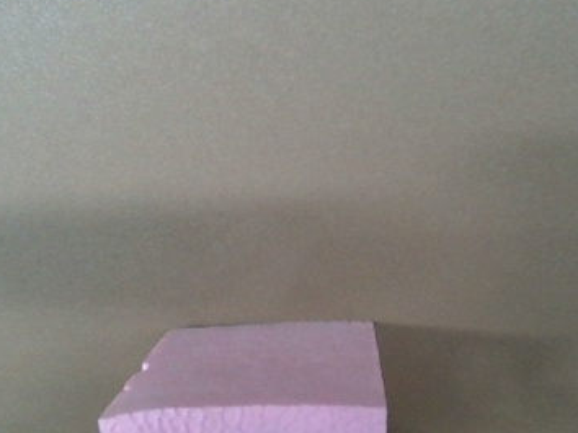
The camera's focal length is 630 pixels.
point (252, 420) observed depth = 12.3 cm
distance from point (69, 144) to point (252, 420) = 10.0 cm
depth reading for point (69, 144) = 18.1 cm
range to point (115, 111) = 17.7 cm
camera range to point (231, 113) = 17.2 cm
